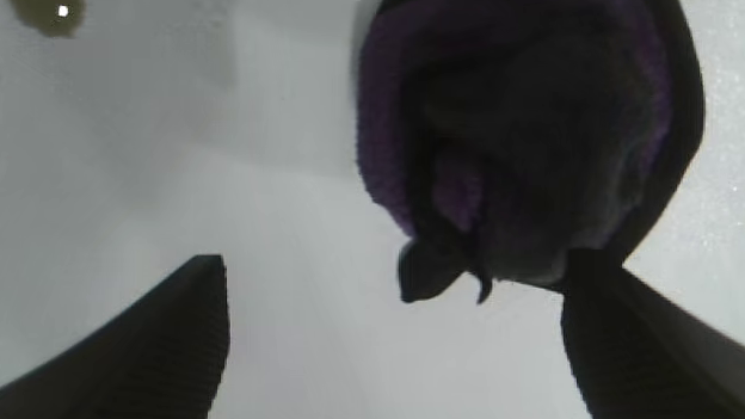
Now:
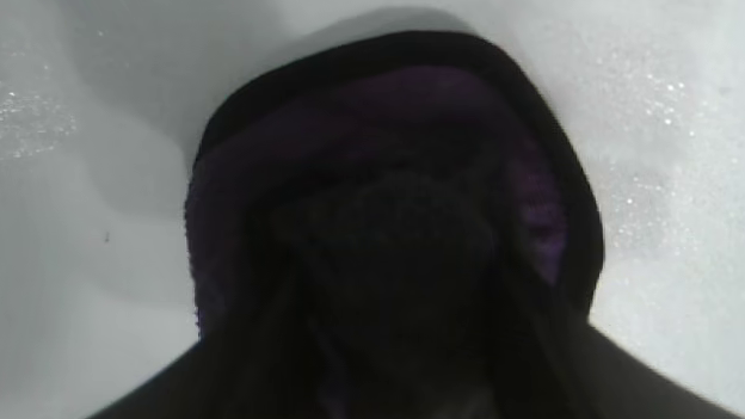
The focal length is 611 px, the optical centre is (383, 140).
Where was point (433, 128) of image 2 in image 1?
[577, 14]
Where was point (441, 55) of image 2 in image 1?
out of view
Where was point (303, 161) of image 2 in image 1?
[466, 31]
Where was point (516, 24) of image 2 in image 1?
out of view
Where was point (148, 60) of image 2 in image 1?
out of view
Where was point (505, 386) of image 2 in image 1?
on the gripper
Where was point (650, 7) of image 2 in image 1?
out of view
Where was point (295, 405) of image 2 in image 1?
on the gripper
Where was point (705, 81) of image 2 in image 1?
out of view
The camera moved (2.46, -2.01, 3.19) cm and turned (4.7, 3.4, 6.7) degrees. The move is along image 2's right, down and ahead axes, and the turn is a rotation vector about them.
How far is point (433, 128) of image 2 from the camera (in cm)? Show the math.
Match in image 1: (577, 14)
Lens distortion: small
With the camera's turn undone = (577, 14) rotated by (-4.7, -3.4, -6.7) degrees = (523, 48)
Shift in x = 523 − 433 = 90 px
Pixels from centre = 523 − 383 = 140 px
Depth = (focal length × move right − pixels from centre × move ahead) ÷ shift = (611 × 2.46 − 140 × 3.19) ÷ 90 = (1503.06 − 446.6) ÷ 90 = 1056.46 ÷ 90 = 11.7 cm
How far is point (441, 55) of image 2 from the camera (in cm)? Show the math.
Match in image 1: out of view, so can't triangulate
Estimated depth ≈ 12.4 cm
